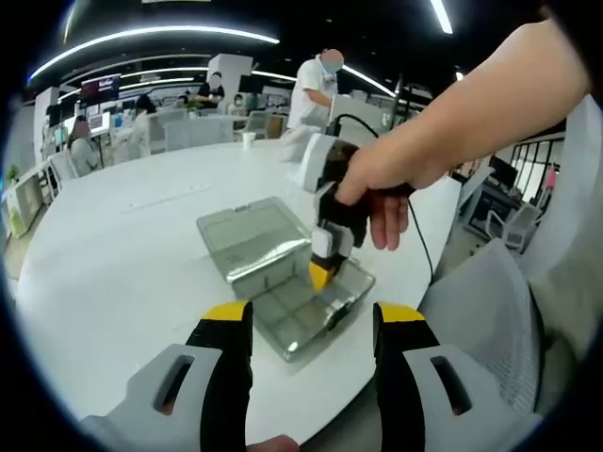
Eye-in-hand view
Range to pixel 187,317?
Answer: Approx. 20.5 centimetres.
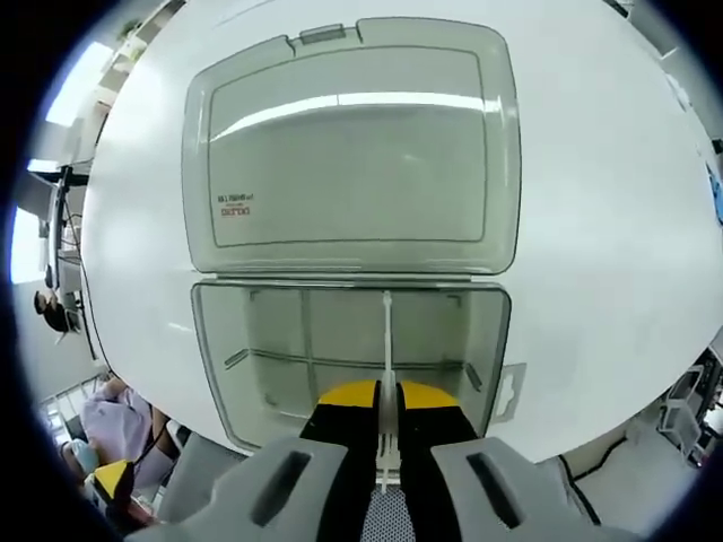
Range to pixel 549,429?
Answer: Approx. 14.3 centimetres.
